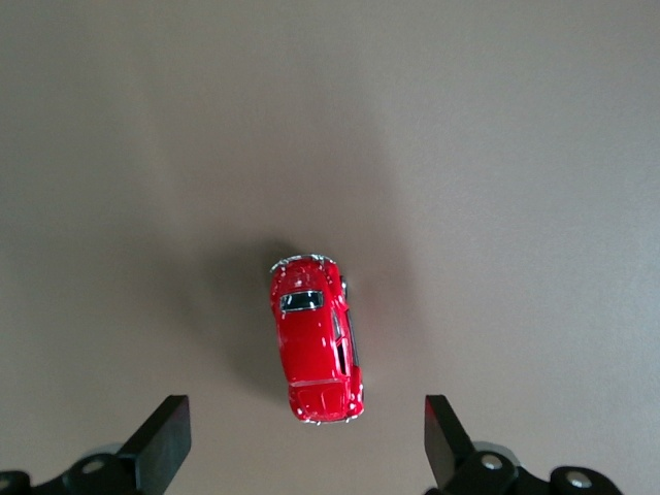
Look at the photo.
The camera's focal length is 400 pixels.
Query: Along the viewing direction, how far away is the toy @ (x=315, y=339), in cm?
Result: 23.0
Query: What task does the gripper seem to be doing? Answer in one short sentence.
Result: It seems to be getting ready to pick up the small item on the plain surface.
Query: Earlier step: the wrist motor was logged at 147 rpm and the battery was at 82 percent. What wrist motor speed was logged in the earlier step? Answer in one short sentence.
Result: The wrist motor was logged at 147 rpm.
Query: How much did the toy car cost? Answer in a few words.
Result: Can't tell from the photo.
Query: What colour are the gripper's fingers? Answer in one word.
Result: Black
